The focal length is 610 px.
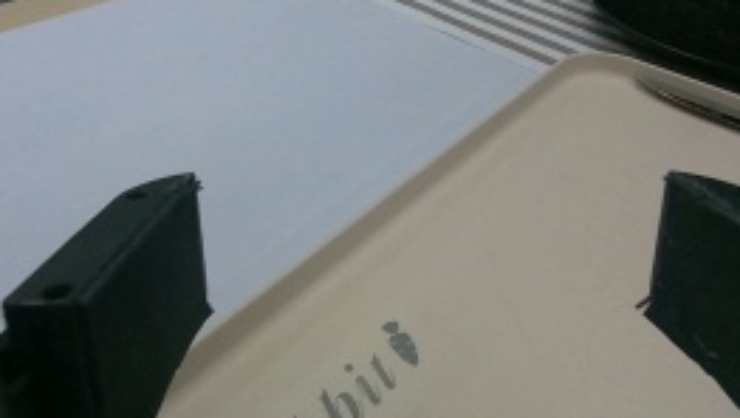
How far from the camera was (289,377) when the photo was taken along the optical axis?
20.8cm

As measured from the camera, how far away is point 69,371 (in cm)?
6.8

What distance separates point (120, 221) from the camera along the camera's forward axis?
0.083 metres

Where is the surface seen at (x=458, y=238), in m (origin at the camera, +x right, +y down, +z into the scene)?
(0.038, 0.012, 0.260)

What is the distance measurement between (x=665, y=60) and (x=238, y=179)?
0.286 metres

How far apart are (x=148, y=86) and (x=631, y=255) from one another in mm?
268

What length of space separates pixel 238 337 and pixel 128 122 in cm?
15.8

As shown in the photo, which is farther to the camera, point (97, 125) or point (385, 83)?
point (385, 83)

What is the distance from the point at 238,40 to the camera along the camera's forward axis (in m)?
0.394

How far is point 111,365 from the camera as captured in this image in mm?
72

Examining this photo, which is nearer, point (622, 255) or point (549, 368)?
point (549, 368)

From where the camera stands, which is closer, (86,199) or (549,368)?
(549,368)

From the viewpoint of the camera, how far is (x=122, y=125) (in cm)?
31.6

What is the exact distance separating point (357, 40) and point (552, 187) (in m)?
0.180

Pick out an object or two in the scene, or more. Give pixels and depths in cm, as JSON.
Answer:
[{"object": "white board", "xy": [134, 108], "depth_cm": 32.7}, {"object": "tray", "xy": [571, 235], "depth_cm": 26.4}]

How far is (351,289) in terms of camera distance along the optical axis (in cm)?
23.7

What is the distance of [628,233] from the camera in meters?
0.268

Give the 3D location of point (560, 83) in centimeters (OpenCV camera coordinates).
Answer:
(11.5, -7.6, 36.1)
